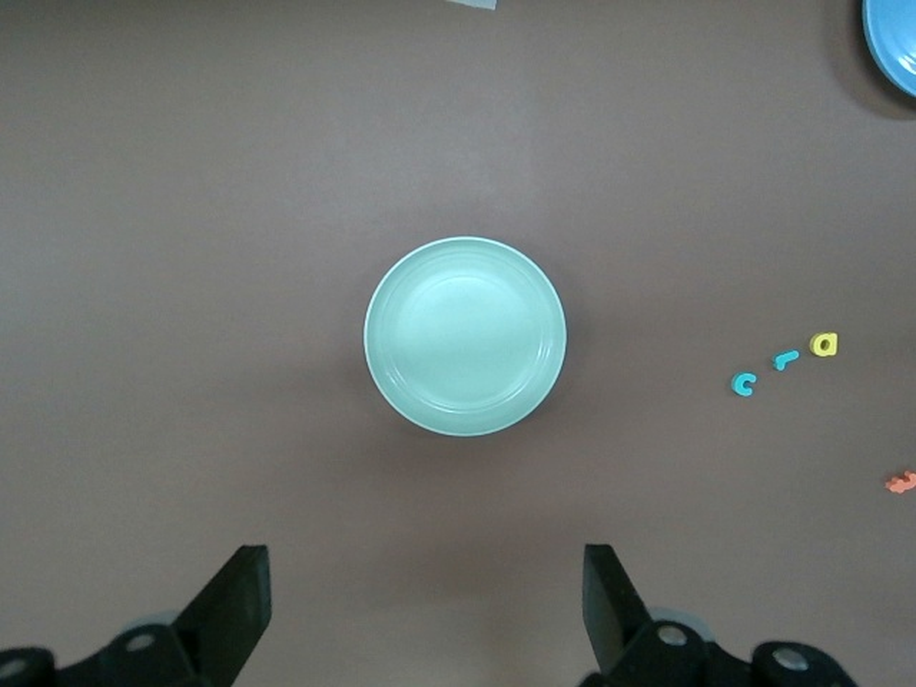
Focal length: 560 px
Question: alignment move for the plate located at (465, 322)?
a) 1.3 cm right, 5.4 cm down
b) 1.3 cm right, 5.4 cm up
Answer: b) 1.3 cm right, 5.4 cm up

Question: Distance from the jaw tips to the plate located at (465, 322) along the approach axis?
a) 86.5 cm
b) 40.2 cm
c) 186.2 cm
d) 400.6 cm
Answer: b) 40.2 cm

